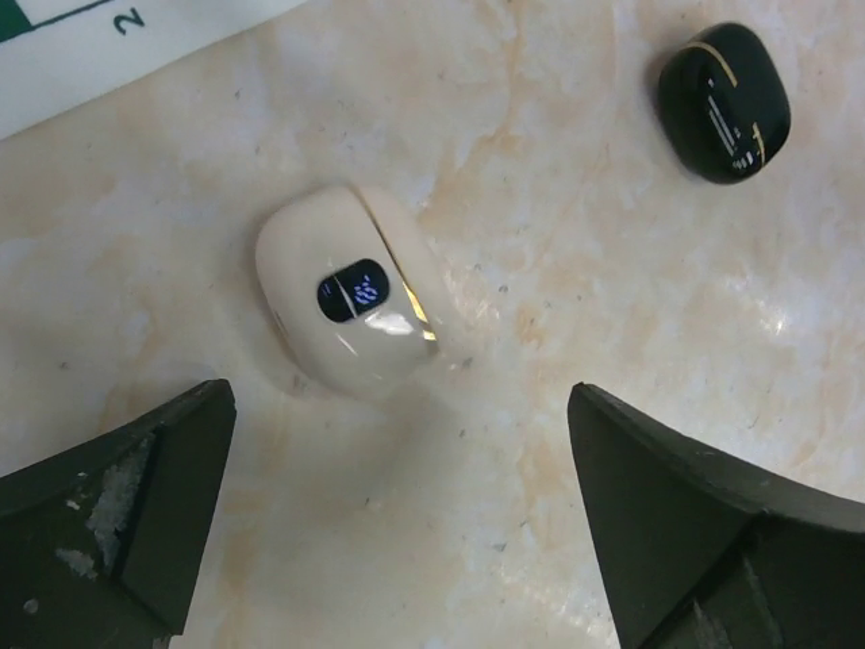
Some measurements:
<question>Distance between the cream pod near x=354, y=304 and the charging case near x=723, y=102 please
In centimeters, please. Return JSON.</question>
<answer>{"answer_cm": 15.1}</answer>
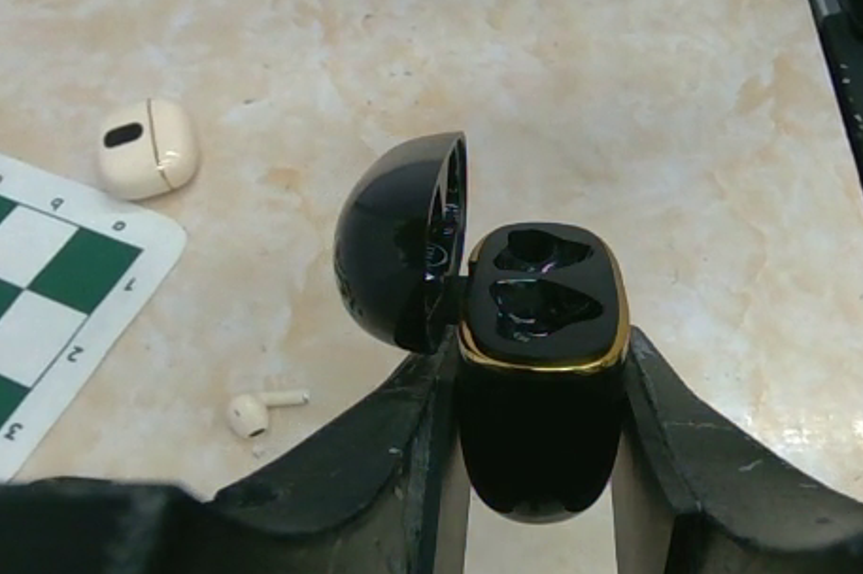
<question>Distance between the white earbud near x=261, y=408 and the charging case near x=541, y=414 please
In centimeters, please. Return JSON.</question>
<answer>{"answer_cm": 25.4}</answer>
